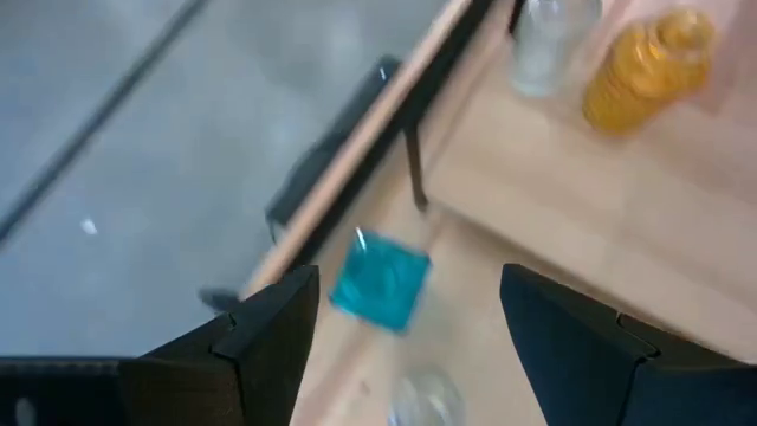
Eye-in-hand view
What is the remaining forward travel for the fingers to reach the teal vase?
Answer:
~6.9 in.
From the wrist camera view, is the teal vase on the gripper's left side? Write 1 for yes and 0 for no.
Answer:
1
